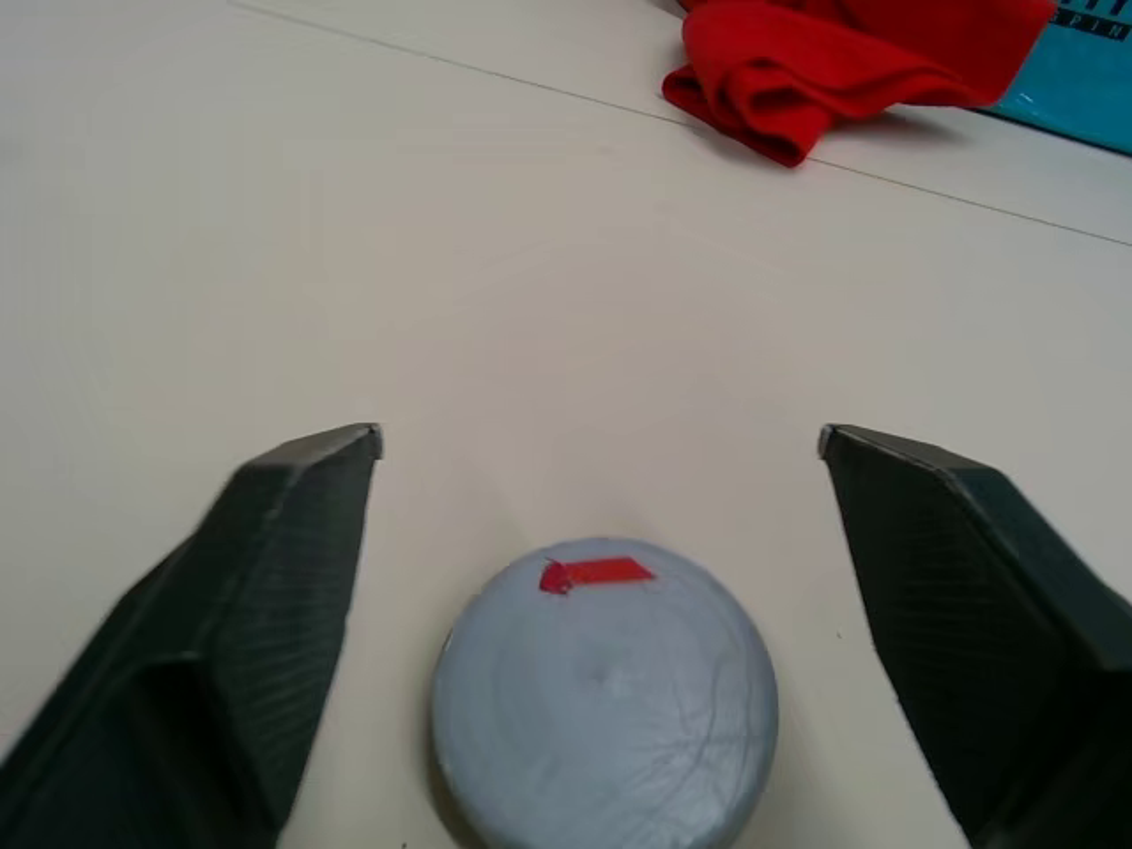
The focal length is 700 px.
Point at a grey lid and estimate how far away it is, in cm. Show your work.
Position in the image: (609, 688)
Edges: (432, 693), (777, 693)
Apparent size = 777 − 432 = 345 px
Actual size ≈ 4.7 cm
Distance = focal length × actual size / apparent size = 700 × 4.7 / 345 = 9.5 cm
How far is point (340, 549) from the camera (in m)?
0.081
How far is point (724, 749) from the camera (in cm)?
8.7
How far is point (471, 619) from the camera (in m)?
0.099
